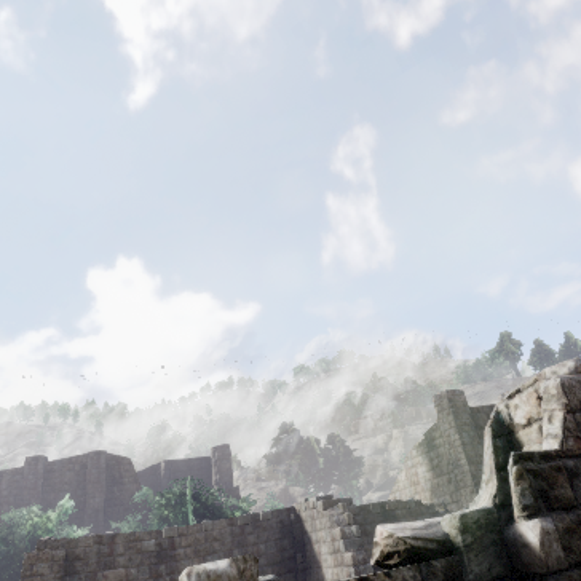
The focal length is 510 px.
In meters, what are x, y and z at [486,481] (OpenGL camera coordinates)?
(2.03, -1.95, -5.26)

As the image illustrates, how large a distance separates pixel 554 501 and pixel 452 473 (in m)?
26.6

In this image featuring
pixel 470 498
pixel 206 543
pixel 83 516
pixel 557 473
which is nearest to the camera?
pixel 557 473

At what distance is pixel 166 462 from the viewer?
5091 cm

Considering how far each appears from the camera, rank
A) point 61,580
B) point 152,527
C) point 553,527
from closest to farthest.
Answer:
point 553,527, point 61,580, point 152,527

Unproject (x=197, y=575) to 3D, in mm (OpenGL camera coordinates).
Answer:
(-507, -1606, -3062)

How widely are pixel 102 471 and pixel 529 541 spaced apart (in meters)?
42.4

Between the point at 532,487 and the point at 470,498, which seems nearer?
the point at 532,487

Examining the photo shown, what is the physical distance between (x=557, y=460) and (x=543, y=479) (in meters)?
0.26

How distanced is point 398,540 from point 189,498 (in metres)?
31.7

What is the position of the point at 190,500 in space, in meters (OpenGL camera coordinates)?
(-5.70, -12.37, -31.76)

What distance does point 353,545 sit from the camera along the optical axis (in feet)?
60.9

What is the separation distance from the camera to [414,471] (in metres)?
31.3

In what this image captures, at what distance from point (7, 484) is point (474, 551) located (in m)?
44.1

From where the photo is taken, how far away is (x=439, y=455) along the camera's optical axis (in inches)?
1148

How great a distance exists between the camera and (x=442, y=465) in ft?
94.8

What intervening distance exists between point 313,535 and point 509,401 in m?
18.2

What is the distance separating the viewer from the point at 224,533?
71.5 ft

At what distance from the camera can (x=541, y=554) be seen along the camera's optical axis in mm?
3611

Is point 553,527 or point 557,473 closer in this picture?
point 553,527

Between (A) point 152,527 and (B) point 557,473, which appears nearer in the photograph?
(B) point 557,473

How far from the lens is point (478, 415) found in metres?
28.9

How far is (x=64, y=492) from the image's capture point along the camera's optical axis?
40511 millimetres
